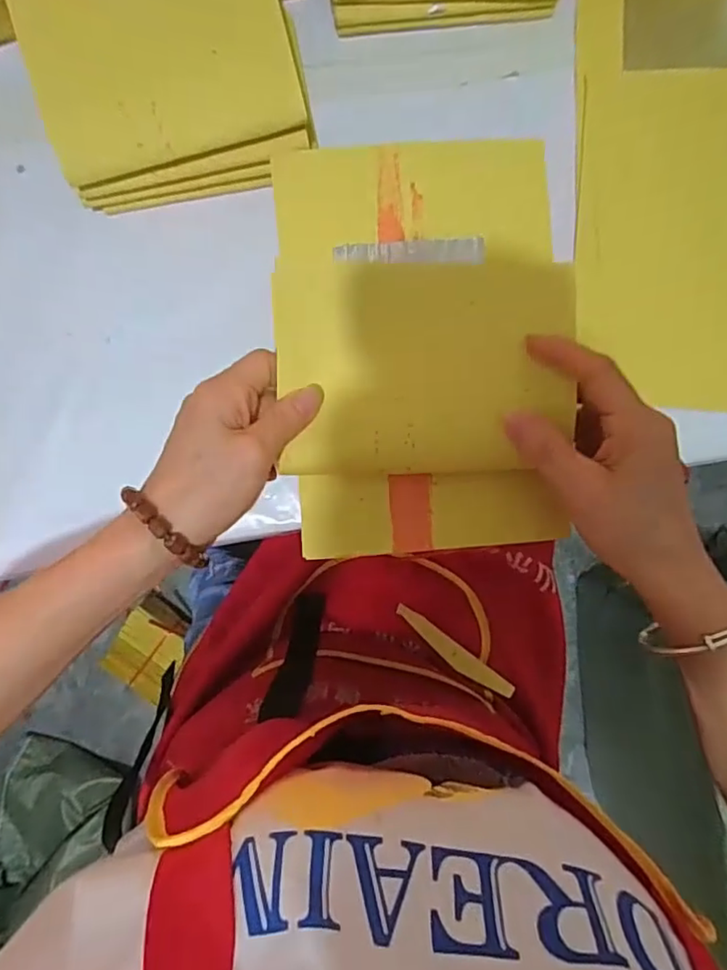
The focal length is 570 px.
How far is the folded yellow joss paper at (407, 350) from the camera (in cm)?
30.8
